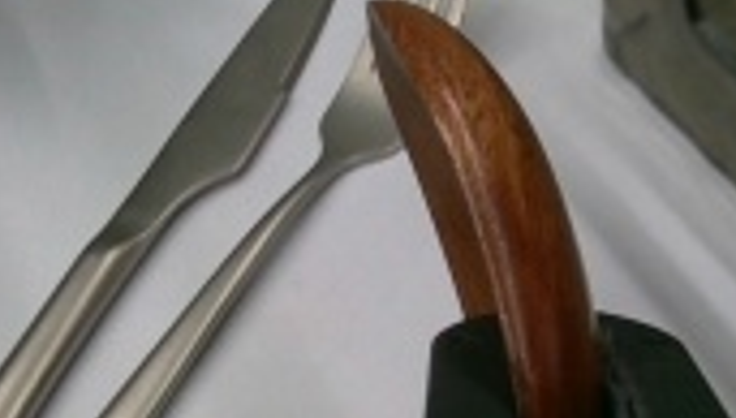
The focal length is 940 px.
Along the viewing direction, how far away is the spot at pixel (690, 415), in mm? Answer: 74 millimetres
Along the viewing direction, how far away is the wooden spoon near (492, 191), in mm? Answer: 85 millimetres
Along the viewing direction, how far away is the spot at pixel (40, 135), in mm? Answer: 245 millimetres
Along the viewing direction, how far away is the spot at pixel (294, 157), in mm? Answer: 223 millimetres
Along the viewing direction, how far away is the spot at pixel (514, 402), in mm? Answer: 83 millimetres
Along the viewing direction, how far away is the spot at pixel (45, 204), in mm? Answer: 229 millimetres
